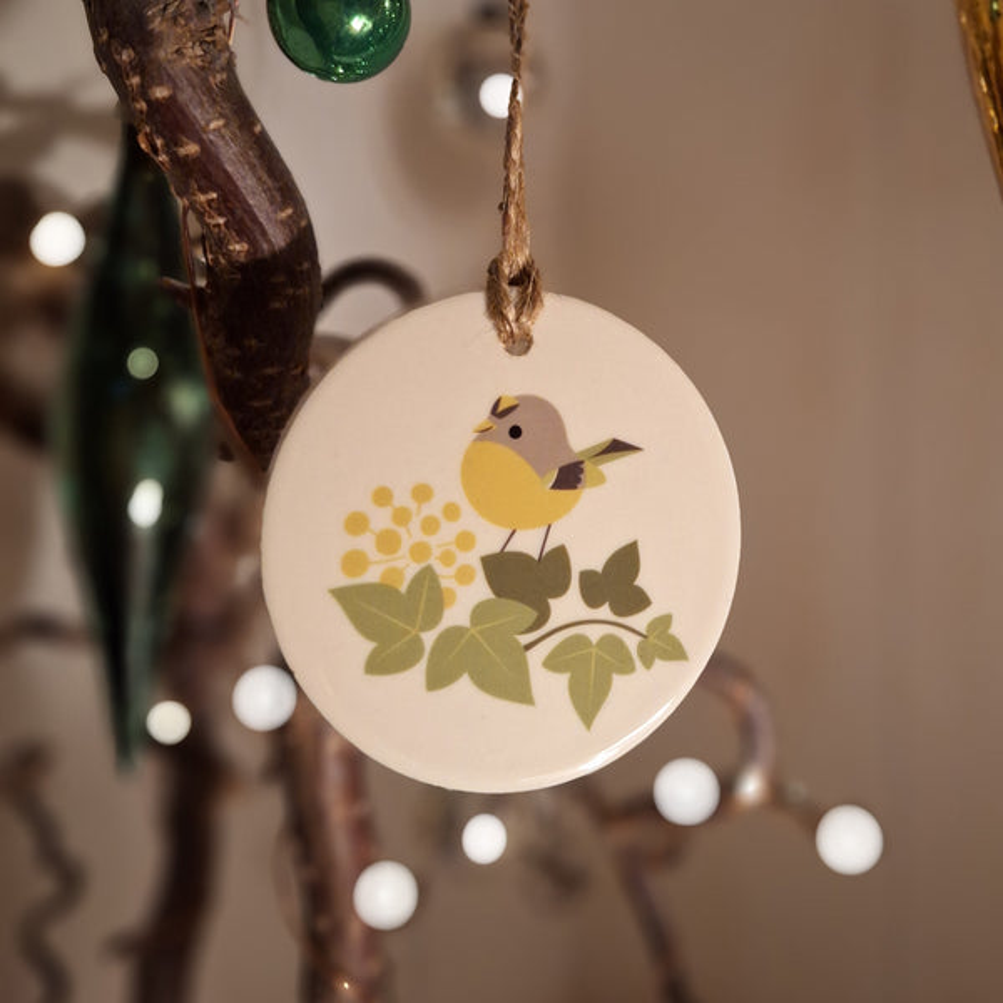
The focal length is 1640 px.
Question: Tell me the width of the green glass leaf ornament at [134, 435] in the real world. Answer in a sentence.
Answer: Measured across, the green glass leaf ornament at [134, 435] comes to 3.4 cm.

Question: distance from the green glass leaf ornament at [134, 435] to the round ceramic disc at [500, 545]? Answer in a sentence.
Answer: Measured in 3D, the distance from the green glass leaf ornament at [134, 435] to the round ceramic disc at [500, 545] is 15.0 cm.

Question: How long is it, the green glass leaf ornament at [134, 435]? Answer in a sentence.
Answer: The maximum extent of the green glass leaf ornament at [134, 435] is roughly 13.9 cm.

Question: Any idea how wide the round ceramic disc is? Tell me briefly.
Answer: In reality, the round ceramic disc is 7.3 cm wide.

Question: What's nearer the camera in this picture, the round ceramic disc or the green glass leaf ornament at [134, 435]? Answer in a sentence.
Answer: Comparing the round ceramic disc with the green glass leaf ornament at [134, 435], the nearer to the camera is the round ceramic disc.

